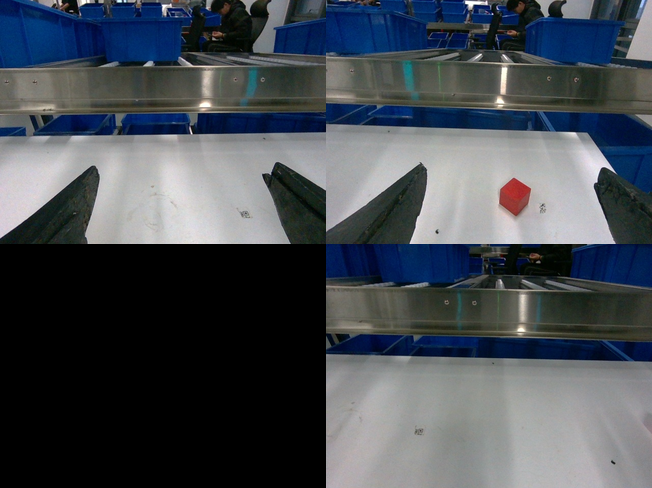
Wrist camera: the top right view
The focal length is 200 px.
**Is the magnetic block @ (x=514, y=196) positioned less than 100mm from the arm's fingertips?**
No

